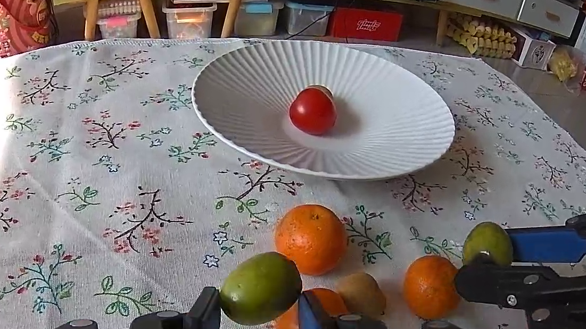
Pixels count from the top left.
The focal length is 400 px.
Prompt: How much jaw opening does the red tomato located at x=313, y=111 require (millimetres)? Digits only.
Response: 39

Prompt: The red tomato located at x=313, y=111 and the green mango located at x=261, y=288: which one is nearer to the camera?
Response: green mango

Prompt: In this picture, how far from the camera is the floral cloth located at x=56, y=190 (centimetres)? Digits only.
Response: 26.0

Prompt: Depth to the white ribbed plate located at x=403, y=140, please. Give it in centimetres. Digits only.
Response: 29.7

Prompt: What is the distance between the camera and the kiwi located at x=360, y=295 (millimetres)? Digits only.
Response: 201

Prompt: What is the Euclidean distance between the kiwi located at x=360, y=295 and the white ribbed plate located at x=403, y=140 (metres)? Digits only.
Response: 0.150

